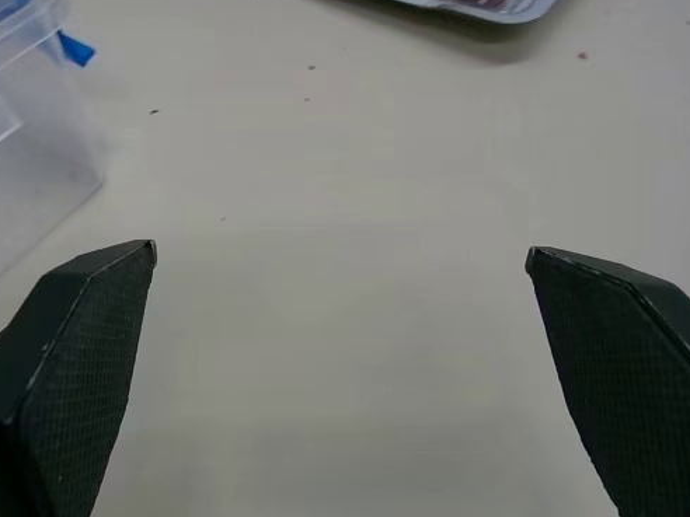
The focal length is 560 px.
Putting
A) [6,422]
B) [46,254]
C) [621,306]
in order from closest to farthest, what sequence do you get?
1. [6,422]
2. [621,306]
3. [46,254]

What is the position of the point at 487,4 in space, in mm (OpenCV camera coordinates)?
(60, -108, 233)

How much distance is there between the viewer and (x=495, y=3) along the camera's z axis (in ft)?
0.77

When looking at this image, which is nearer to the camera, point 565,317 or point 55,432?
point 55,432

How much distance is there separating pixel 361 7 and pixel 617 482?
219 millimetres

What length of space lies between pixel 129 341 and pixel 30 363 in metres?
0.03

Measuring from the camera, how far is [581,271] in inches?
3.45

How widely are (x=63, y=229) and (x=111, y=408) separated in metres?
0.11

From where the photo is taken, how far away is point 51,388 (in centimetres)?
6.0

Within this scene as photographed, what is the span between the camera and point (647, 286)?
0.08m

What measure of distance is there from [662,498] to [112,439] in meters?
0.07

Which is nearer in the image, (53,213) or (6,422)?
(6,422)

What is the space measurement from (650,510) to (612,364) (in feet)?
0.06

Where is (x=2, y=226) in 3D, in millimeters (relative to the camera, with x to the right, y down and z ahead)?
(-106, -10, 161)

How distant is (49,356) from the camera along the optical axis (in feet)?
0.20

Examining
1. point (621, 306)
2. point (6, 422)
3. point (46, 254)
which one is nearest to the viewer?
point (6, 422)

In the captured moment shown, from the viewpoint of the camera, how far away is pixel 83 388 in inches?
2.66

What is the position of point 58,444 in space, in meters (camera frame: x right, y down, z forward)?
(-0.033, 0.022, 0.062)

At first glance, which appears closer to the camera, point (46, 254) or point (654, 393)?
point (654, 393)

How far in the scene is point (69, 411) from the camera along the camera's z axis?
0.210 ft

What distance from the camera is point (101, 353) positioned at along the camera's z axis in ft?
0.24

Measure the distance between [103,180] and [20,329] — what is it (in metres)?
0.13

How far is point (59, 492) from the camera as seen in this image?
6.2 cm
